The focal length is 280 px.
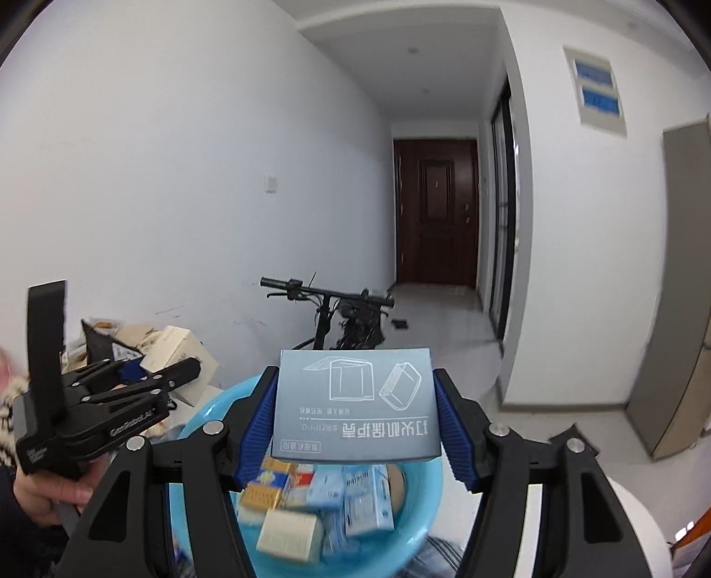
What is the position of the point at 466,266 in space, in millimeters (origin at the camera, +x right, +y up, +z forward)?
(1611, 334, 3905)

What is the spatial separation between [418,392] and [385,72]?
2.847 metres

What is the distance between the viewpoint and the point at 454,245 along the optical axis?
3872 millimetres

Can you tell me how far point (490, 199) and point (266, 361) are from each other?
111.26 inches

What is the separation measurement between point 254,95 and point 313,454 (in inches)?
57.57

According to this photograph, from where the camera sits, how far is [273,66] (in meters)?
1.123

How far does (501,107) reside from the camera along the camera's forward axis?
1.877 m

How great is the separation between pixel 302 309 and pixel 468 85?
8.778 ft

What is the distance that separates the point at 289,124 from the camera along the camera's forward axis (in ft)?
4.486

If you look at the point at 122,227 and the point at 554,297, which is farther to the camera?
the point at 554,297

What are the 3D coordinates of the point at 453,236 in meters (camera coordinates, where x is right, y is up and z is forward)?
(1.397, 0.761, 3.843)

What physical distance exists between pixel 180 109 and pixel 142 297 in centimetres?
66.7

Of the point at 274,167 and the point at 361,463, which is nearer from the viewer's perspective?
the point at 361,463

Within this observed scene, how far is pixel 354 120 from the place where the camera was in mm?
2289

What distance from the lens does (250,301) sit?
4.089ft

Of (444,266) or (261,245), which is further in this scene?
(444,266)

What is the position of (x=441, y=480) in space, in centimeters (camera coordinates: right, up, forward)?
(8.0, -17.5, 20.8)

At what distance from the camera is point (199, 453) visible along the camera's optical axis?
6.0cm

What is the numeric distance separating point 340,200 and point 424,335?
142.6 centimetres

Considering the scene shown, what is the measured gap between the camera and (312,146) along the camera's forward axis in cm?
165.3

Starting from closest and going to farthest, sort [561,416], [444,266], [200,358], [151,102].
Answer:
[200,358] < [151,102] < [561,416] < [444,266]

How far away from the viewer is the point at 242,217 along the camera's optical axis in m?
1.145

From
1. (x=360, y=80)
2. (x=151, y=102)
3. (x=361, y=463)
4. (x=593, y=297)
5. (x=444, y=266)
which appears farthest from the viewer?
(x=444, y=266)
